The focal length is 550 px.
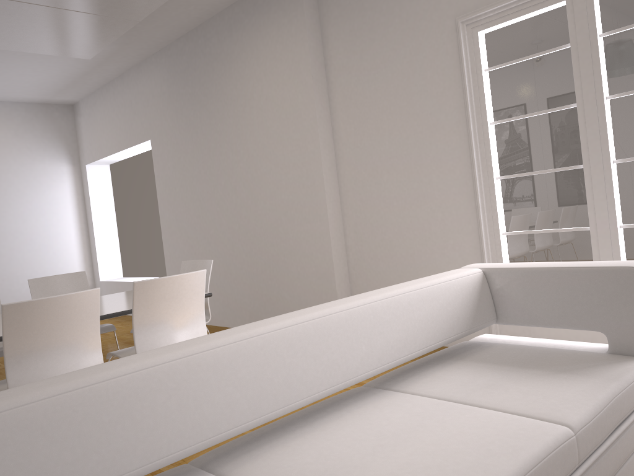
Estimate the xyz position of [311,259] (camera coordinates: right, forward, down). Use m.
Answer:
(-0.06, 5.28, 0.32)

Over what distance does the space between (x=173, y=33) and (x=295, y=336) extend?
5.65 metres

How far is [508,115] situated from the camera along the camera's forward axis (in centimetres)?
395

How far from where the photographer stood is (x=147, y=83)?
728 centimetres

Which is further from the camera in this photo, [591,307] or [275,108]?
[275,108]

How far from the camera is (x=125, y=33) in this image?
6.29 meters

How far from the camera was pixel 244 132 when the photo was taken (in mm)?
5856

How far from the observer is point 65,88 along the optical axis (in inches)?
324

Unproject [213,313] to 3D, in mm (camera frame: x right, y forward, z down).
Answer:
(-1257, 6652, 1058)

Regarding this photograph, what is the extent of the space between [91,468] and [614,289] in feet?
6.19

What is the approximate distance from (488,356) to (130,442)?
148cm

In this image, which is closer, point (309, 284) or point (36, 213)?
point (309, 284)

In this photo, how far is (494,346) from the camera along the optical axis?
7.89 ft

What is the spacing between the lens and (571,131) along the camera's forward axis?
364 cm

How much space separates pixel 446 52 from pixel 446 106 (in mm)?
406

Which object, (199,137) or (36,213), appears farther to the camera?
(36,213)

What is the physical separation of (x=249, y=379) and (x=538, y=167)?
2984 millimetres

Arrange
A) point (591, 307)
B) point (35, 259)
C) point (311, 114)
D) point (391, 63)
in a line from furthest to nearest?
point (35, 259) > point (311, 114) > point (391, 63) > point (591, 307)

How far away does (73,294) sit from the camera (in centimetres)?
281

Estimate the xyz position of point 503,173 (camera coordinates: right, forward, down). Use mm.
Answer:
(1362, 4020, -385)

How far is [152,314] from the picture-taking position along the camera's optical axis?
10.4 ft

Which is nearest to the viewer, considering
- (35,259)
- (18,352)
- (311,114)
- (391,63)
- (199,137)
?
(18,352)

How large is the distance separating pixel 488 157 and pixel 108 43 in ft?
14.2
